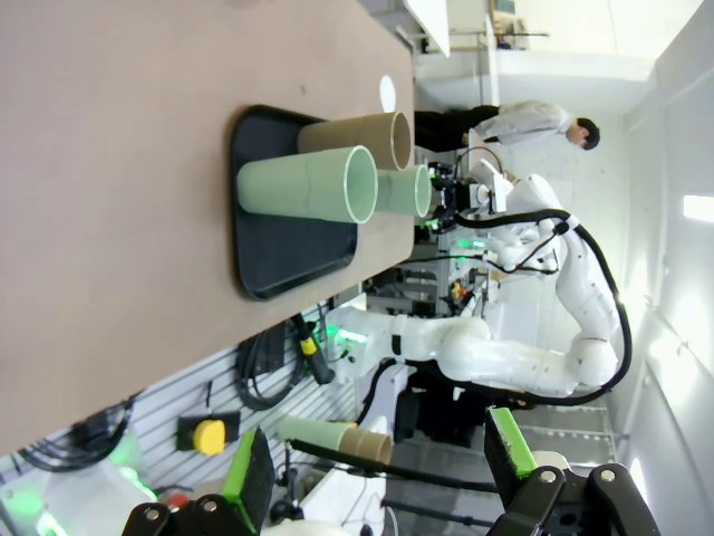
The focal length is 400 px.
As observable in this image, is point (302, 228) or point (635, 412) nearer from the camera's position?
point (302, 228)

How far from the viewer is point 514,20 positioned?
372.8cm

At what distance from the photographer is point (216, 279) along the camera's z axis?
0.473 metres

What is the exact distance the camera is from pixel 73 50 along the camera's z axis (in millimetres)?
256

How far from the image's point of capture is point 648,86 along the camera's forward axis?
3002 mm

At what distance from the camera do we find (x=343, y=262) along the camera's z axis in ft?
2.472

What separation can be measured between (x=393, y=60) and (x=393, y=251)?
490 millimetres

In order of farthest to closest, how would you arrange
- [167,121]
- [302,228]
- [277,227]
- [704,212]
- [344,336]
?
[704,212], [344,336], [302,228], [277,227], [167,121]

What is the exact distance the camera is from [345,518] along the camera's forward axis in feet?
3.481

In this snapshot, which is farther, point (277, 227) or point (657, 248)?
point (657, 248)

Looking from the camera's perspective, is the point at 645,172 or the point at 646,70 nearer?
the point at 646,70

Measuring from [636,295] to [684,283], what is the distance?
1444 mm

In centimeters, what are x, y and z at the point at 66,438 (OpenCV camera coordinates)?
(-37.0, 20.7, 39.3)

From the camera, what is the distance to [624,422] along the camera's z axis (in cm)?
361.2

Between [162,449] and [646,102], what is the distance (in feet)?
16.292

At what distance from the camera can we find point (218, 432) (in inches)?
24.89

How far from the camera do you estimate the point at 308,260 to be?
66.1 cm

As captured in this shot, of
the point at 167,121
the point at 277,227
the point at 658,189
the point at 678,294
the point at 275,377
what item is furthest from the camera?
the point at 658,189

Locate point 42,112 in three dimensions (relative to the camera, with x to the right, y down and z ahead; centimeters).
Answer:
(-26.2, -13.6, 24.6)

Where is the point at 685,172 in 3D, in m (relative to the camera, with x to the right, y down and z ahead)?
(2.813, -0.880, 2.573)

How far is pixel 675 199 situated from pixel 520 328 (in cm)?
211.7

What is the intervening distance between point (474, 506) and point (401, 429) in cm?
135.7

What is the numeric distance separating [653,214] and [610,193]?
3.536ft
